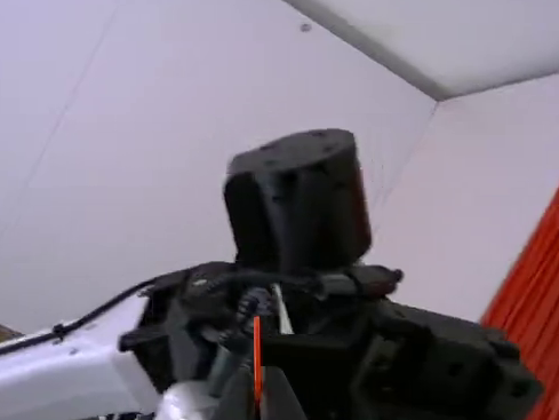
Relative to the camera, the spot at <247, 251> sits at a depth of 227 mm.
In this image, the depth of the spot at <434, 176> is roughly 778 mm.
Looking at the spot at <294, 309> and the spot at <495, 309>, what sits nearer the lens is the spot at <294, 309>.
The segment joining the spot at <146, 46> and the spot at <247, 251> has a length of 677 mm.
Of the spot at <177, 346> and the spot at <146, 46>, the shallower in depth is the spot at <177, 346>.
